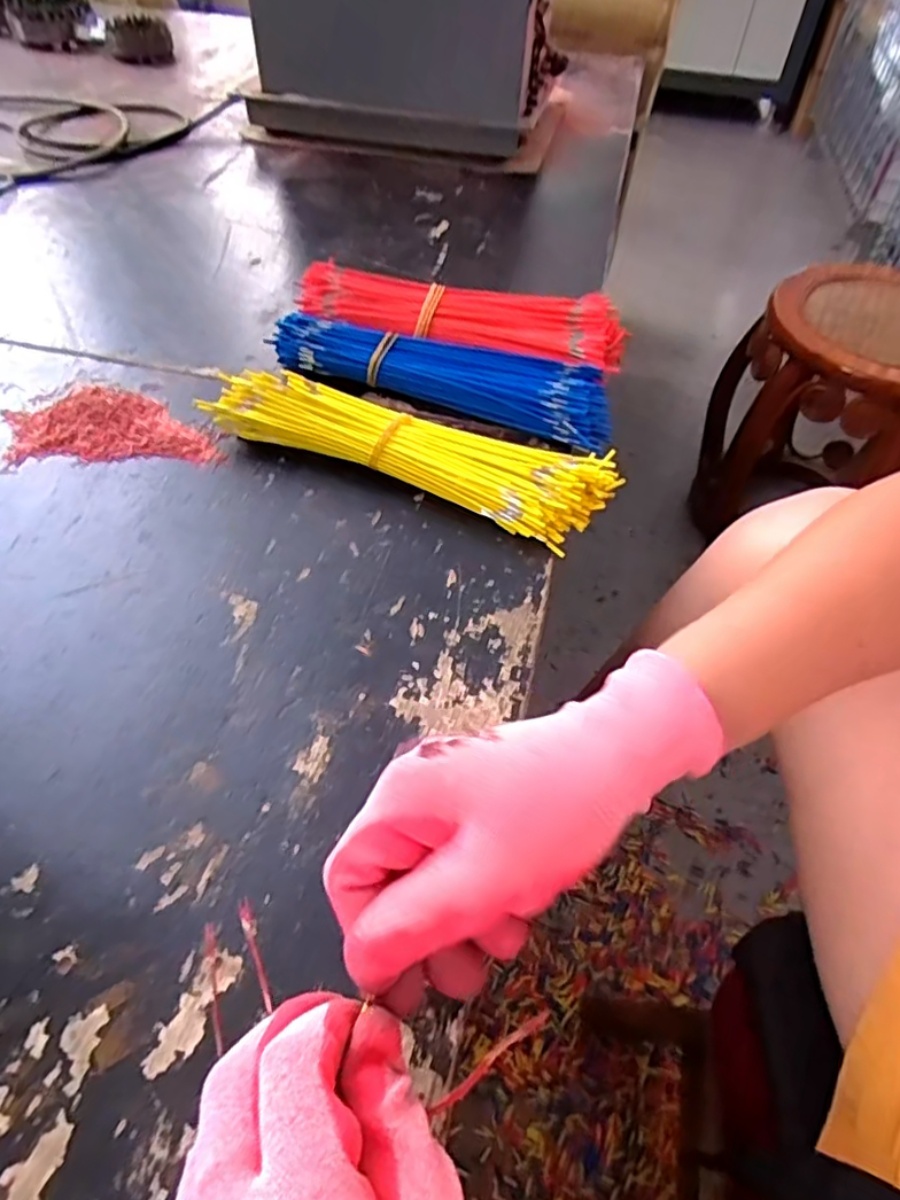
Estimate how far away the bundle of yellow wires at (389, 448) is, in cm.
45.2
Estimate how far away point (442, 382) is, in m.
0.487
